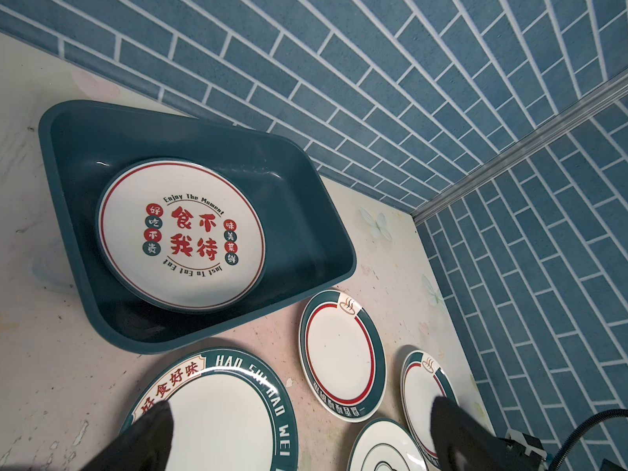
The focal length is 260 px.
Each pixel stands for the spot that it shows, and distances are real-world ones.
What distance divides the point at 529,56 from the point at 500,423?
749 millimetres

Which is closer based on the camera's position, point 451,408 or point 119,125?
point 451,408

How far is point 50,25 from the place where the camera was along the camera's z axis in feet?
1.126

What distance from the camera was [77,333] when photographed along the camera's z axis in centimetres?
22.6

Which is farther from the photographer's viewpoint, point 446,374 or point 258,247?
point 446,374

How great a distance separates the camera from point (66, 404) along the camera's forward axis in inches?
7.83

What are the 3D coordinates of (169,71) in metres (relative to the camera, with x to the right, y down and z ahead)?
(-0.225, -0.234, 0.415)

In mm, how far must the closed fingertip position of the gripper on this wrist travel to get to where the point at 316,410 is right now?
300

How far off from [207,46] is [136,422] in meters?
0.461

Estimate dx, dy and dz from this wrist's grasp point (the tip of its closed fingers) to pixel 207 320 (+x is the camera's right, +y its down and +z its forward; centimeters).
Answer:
(-11.8, 3.4, 20.2)

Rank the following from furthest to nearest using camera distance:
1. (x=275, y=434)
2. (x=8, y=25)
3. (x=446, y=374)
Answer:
(x=446, y=374)
(x=8, y=25)
(x=275, y=434)

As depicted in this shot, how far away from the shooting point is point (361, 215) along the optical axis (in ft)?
2.152

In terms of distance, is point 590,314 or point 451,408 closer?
point 451,408

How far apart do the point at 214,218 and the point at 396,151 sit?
47.9 cm

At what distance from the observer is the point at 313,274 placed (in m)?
0.441

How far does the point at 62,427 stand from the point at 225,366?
0.138 m

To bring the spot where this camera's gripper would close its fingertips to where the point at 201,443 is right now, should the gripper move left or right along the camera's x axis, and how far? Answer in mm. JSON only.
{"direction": "left", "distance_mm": 107}

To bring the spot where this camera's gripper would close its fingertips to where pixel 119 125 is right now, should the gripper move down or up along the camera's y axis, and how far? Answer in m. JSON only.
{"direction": "up", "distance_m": 0.171}

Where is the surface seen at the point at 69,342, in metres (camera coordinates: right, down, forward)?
(-0.220, 0.089, 0.219)

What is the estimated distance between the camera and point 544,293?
64.1 centimetres

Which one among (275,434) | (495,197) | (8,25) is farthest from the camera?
(495,197)

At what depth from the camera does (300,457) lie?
0.298 m

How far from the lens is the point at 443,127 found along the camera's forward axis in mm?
626

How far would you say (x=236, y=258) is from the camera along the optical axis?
0.351 metres

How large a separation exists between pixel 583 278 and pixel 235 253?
73.6 cm

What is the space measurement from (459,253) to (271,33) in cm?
71.5

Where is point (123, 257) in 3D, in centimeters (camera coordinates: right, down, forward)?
(-20.0, 2.2, 26.4)
